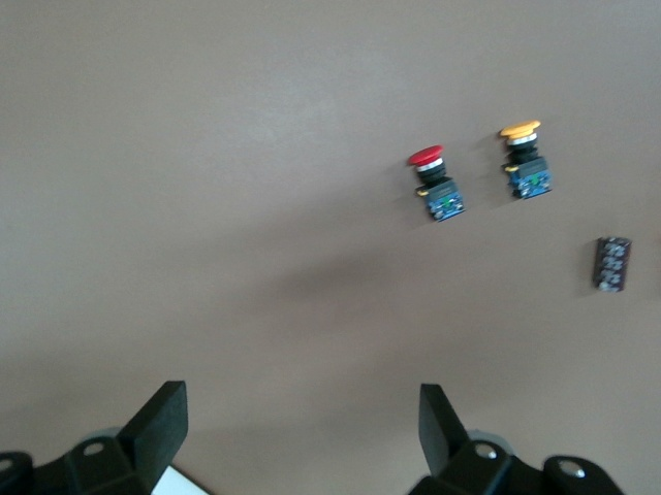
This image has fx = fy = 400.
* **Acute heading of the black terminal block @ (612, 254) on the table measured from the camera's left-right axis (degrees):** 90
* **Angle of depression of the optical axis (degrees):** 77
